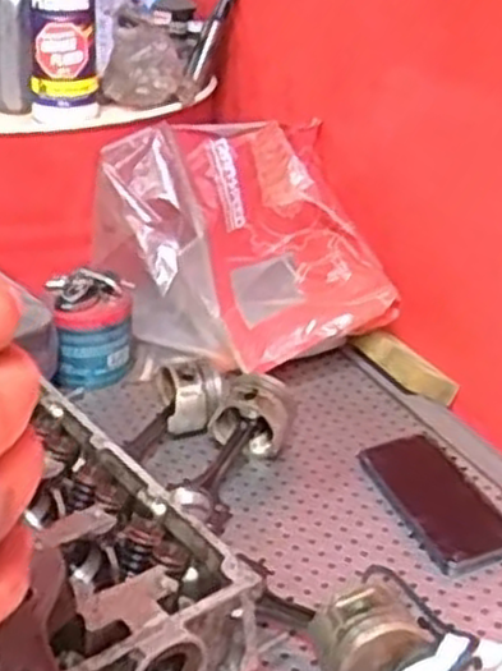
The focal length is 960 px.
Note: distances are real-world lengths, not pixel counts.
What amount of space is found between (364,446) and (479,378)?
0.524ft

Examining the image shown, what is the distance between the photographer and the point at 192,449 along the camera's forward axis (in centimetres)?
95.4

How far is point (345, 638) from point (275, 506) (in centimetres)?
22.0

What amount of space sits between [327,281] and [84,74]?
0.386 m

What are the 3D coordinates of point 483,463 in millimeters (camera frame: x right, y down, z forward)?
(218, 118, 918)

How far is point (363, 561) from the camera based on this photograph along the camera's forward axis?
0.824 meters

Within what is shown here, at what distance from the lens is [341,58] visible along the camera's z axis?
1121 mm

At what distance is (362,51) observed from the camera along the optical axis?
42.65 inches

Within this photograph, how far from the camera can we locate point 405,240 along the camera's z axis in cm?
111.8

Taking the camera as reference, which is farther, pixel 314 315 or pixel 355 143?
pixel 355 143

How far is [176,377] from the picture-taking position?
3.140 ft

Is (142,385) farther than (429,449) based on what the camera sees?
Yes

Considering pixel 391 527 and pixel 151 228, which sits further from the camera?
pixel 151 228

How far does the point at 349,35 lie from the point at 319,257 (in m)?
0.264

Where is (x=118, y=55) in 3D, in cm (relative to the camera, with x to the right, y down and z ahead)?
(-16.9, -35.4, 118.7)

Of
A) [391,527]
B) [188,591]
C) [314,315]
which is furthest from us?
[314,315]

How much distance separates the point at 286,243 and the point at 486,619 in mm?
490

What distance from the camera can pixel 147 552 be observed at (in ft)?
2.312

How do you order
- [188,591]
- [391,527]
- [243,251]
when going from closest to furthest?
[188,591], [391,527], [243,251]

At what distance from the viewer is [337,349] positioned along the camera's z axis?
1.076m

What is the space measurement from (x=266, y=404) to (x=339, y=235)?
0.273 m

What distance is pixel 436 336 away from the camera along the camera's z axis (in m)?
1.076

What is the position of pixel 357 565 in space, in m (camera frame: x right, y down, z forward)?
(0.088, 0.189, 0.821)
